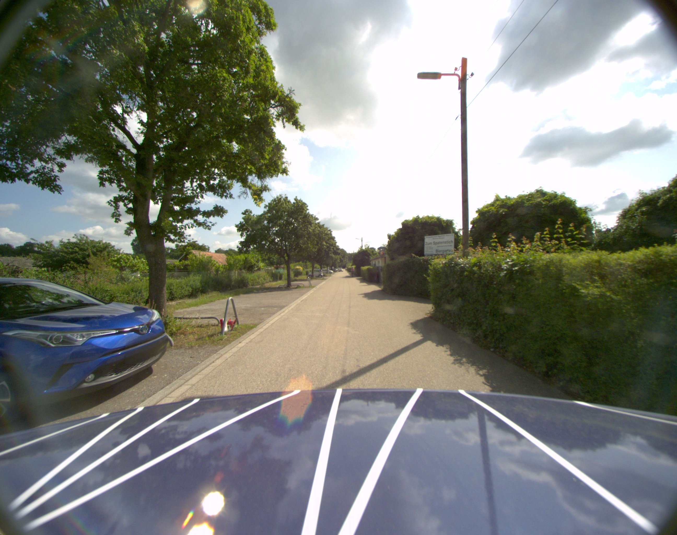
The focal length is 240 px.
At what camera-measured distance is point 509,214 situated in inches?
389

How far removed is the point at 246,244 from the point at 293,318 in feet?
41.1

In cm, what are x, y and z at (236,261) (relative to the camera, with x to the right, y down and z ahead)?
(-976, -82, 2237)

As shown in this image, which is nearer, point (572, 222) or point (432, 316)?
point (432, 316)

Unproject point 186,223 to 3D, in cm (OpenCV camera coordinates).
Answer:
(-392, -119, 609)

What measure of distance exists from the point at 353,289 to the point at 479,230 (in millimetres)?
9745

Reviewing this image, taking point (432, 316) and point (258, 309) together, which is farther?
point (258, 309)

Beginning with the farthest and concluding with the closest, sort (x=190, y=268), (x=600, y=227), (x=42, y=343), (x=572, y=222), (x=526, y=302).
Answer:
(x=190, y=268), (x=600, y=227), (x=572, y=222), (x=526, y=302), (x=42, y=343)

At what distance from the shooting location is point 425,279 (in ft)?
37.8

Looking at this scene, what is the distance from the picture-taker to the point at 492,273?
179 inches

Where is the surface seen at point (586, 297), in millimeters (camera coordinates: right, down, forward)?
(2842, 316, 2735)

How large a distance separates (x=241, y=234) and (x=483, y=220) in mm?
16595

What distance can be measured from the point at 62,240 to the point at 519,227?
30305 mm

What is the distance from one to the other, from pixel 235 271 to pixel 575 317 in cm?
2286

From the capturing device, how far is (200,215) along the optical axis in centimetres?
648

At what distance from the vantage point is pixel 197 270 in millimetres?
17697

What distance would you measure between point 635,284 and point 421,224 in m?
11.7

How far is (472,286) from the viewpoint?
4.88 m

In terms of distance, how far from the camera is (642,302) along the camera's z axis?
222 centimetres

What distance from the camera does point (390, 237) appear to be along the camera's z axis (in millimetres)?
15833

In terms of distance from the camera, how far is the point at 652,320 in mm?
2168

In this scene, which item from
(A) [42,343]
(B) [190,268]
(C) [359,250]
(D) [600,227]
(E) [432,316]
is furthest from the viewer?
(C) [359,250]

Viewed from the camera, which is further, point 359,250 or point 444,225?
point 359,250
